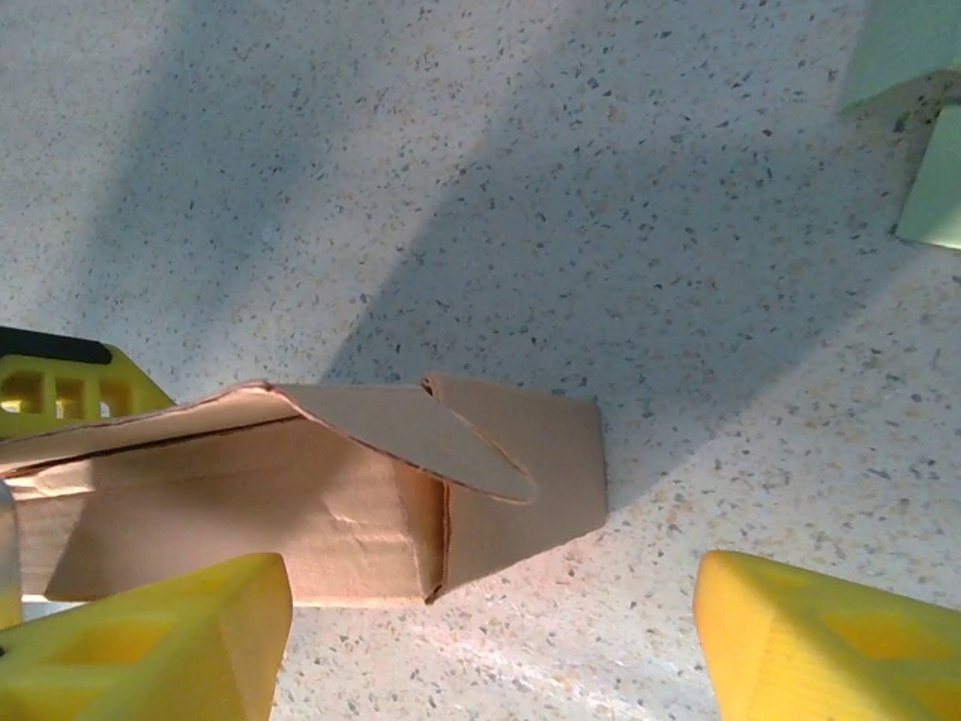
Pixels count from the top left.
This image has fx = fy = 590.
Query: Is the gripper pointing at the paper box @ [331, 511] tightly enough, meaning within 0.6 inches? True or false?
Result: False
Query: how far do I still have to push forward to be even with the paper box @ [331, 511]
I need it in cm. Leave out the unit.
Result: 1.7
